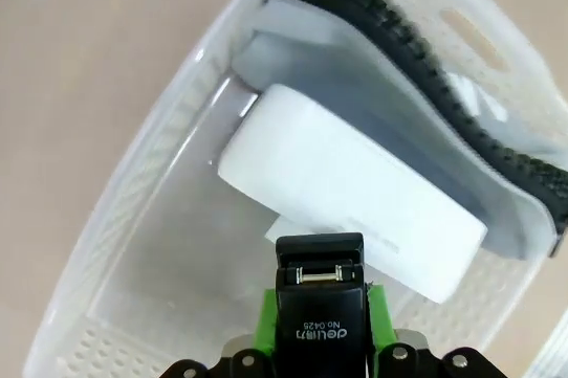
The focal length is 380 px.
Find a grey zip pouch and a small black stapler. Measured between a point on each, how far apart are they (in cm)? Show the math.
Grey zip pouch: pixel (421, 142), depth ≈ 15.7 cm
Small black stapler: pixel (319, 331), depth ≈ 11.4 cm
Offset in the image plane ≈ 8.1 cm
Depth offset = 15.7 - 11.4 = 4.3 cm
Total distance = √(offset in the image plane² + depth offset²) = √(8.1² + 4.3²) = 9.2 cm
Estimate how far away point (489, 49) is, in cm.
17.6
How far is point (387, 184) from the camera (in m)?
0.163
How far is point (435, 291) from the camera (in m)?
0.180
